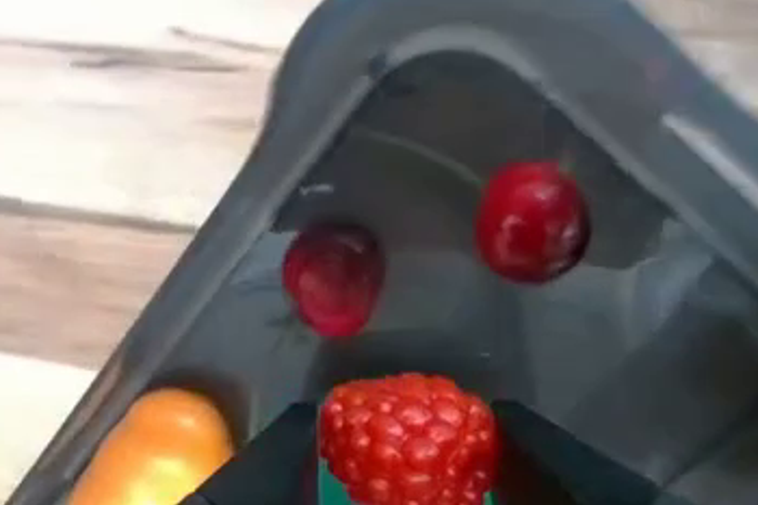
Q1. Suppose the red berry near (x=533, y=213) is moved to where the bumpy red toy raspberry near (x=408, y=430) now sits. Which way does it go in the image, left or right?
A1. left

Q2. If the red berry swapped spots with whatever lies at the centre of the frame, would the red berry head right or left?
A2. left

